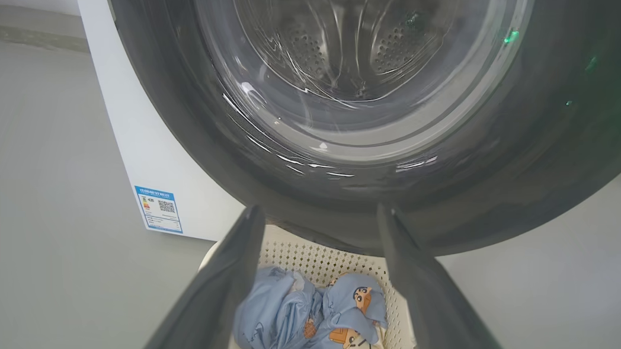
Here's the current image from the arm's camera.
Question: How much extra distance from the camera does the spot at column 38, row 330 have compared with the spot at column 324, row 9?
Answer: by 9.5 cm

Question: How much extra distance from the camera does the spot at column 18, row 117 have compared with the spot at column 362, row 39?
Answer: by 48.4 cm

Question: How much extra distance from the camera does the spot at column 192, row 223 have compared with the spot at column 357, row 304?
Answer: by 12.7 cm

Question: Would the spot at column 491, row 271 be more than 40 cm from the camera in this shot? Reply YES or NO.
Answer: YES

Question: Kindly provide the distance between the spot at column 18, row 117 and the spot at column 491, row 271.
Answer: 133.0 cm

